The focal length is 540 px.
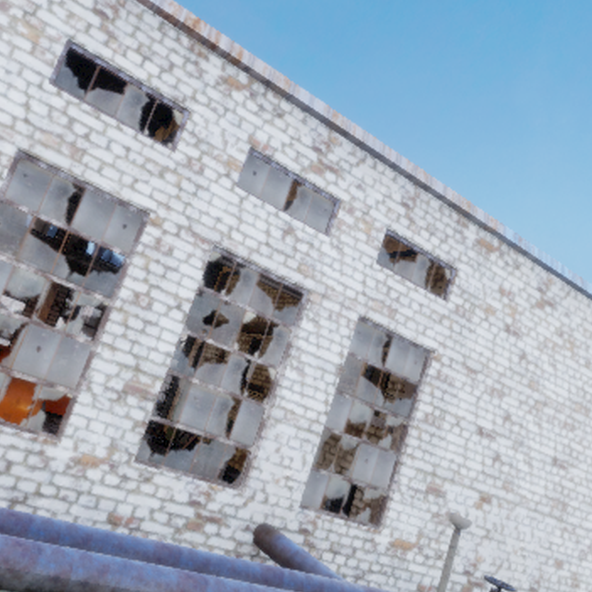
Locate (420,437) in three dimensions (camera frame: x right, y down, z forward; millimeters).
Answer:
(3410, 3972, 15629)

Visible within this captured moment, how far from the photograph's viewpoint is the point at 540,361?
18.5 meters

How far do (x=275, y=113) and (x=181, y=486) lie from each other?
355 inches

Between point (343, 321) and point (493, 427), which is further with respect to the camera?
point (493, 427)

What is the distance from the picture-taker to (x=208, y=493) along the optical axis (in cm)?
1208

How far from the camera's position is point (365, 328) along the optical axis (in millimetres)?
15770

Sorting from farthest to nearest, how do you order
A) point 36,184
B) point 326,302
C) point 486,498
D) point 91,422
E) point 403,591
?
point 36,184 → point 486,498 → point 403,591 → point 326,302 → point 91,422

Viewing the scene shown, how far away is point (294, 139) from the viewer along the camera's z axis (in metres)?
13.5

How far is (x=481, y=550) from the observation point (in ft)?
55.4

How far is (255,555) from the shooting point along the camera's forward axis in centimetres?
1273

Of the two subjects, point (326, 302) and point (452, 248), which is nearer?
point (326, 302)

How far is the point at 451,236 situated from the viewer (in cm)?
1635

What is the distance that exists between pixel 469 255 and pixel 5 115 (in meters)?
12.9

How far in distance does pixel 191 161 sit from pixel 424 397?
914 centimetres

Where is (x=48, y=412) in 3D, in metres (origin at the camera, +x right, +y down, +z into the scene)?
(-10.97, 5.14, 22.60)

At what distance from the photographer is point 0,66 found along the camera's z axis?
9.83 metres

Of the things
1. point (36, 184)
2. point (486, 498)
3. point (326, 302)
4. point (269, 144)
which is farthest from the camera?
point (36, 184)

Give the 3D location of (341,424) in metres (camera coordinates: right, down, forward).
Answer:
(1.50, 4.46, 19.05)

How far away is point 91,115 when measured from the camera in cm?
1077

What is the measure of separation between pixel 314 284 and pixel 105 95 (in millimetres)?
9439

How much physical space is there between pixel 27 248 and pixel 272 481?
19.1 meters

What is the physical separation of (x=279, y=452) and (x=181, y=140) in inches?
302
